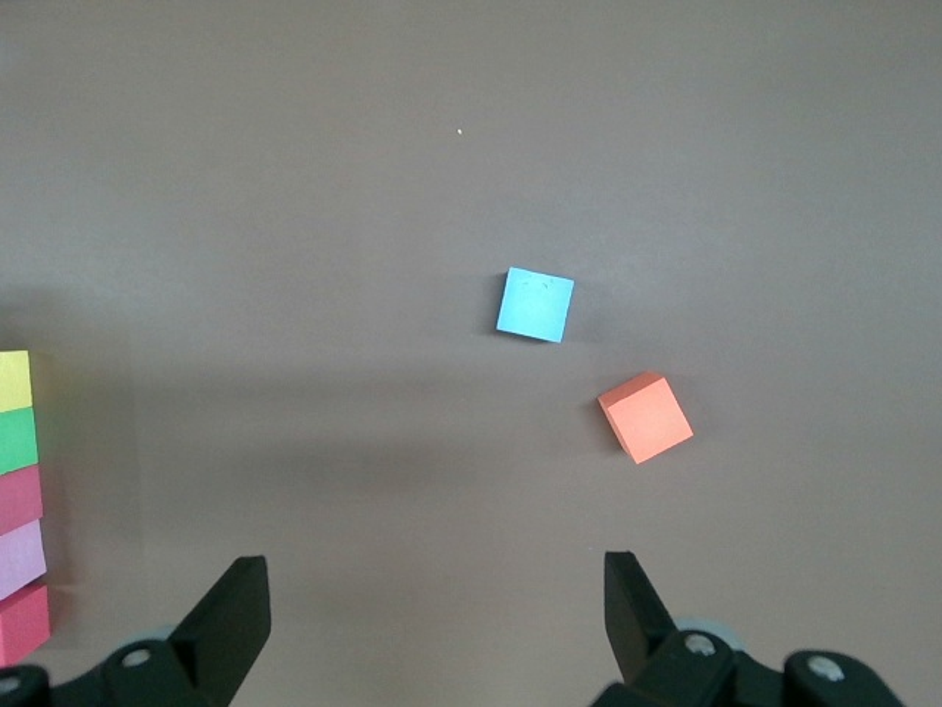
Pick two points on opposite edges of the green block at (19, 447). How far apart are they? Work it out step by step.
Actual size ~ 6.1 cm
Edge pixels: (19, 410), (19, 469)
Size in pixels = 469 - 410 = 59 px
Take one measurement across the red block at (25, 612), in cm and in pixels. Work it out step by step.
Actual size ~ 6.9 cm
Edge pixels: (25, 588), (25, 656)
Size in pixels = 656 - 588 = 68 px
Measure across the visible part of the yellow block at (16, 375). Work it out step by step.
Actual size ~ 6.0 cm
Edge pixels: (16, 351), (16, 408)
Size in pixels = 408 - 351 = 57 px
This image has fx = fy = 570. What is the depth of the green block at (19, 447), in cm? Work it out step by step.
Distance = focal length * actual size / size in pixels = 570 * 6.1 / 59 = 58.9 cm
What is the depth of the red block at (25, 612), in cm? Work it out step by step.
Distance = focal length * actual size / size in pixels = 570 * 6.9 / 68 = 57.8 cm
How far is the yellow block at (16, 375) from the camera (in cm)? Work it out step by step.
Distance = focal length * actual size / size in pixels = 570 * 6.0 / 57 = 60.0 cm
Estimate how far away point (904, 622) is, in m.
0.603
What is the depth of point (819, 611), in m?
0.604
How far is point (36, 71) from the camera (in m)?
0.579
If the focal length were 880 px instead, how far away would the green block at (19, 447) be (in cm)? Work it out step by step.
Distance = focal length * actual size / size in pixels = 880 * 6.1 / 59 = 91.0 cm
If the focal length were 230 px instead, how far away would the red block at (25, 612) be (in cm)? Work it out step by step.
Distance = focal length * actual size / size in pixels = 230 * 6.9 / 68 = 23.3 cm
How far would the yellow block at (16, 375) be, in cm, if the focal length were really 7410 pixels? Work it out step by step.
Distance = focal length * actual size / size in pixels = 7410 * 6.0 / 57 = 780.0 cm
